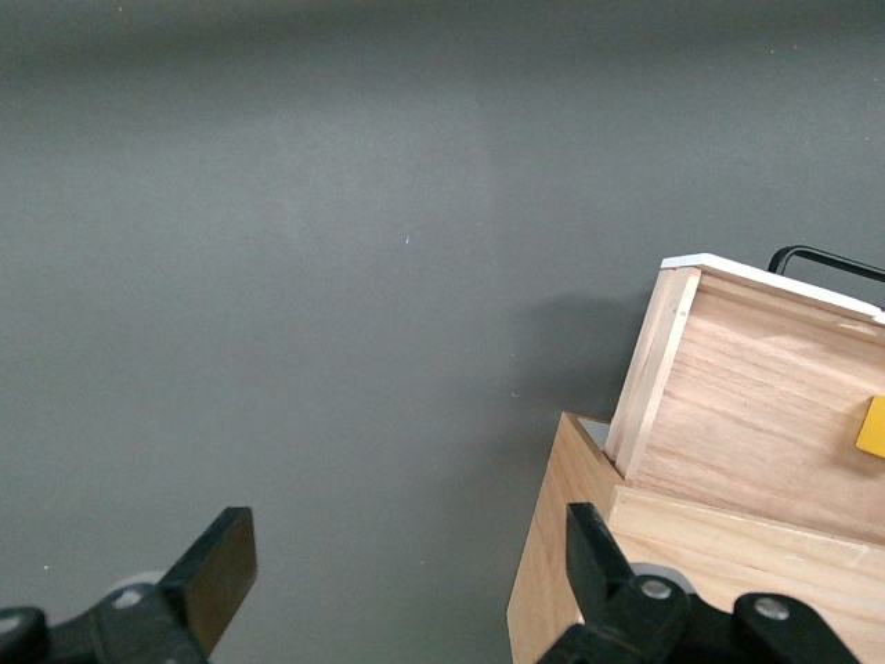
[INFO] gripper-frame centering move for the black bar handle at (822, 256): right 30.7 cm, up 10.4 cm
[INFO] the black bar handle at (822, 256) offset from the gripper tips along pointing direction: 26.7 cm
